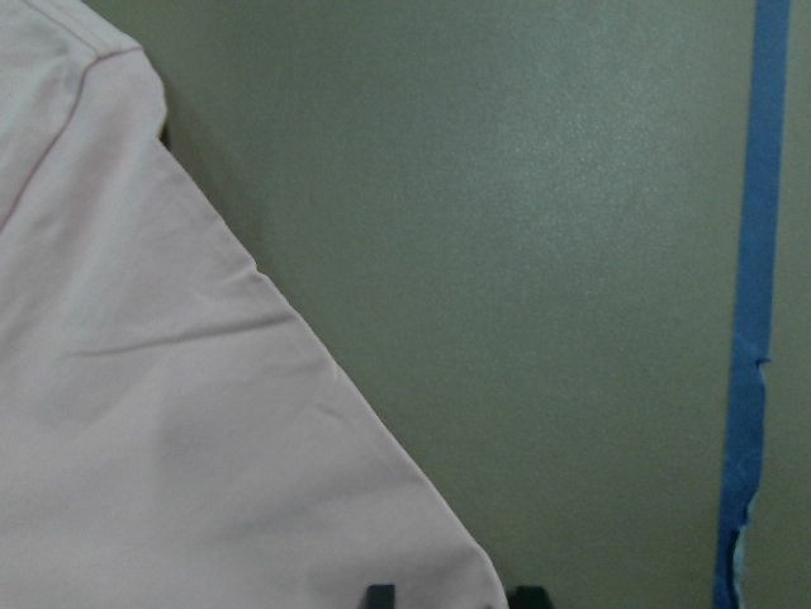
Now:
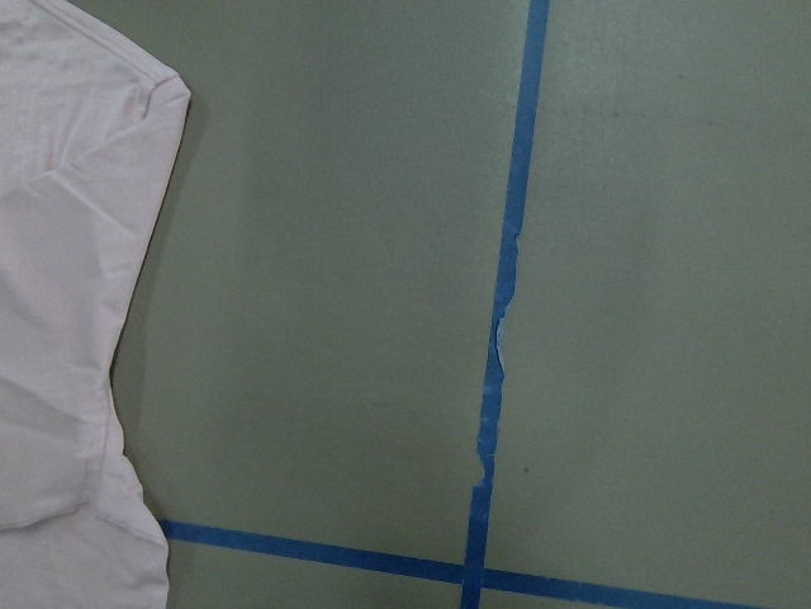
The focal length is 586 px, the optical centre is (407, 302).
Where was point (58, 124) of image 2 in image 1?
out of view
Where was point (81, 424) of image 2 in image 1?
out of view
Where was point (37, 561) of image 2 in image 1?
out of view
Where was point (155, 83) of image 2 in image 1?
[96, 55]
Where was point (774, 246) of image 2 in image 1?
out of view
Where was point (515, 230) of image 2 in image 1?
[756, 351]
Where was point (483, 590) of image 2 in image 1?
out of view
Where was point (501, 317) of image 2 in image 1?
[740, 525]
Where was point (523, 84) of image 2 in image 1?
[757, 93]
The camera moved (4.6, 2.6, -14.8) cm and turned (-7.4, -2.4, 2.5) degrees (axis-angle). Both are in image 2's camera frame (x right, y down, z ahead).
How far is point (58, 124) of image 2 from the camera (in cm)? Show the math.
In image 1: out of view, so can't triangulate
Estimated depth ≈ 32.9 cm
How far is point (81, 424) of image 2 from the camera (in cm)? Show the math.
In image 1: out of view, so can't triangulate
Estimated depth ≈ 31.3 cm
